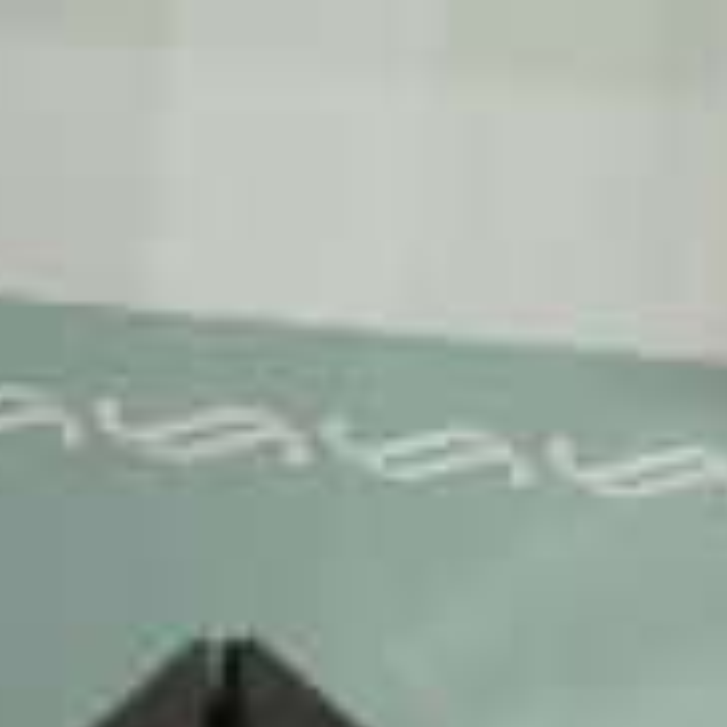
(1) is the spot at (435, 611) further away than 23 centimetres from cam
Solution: Yes
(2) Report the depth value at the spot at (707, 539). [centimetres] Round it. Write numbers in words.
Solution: Thirty-one centimetres
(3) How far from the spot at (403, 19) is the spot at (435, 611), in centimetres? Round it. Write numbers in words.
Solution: Ten centimetres
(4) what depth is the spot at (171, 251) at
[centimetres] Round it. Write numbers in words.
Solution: Twenty-nine centimetres
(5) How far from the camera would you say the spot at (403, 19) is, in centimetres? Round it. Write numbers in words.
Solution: Twenty-eight centimetres
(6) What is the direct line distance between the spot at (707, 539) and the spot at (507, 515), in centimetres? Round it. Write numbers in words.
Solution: Three centimetres
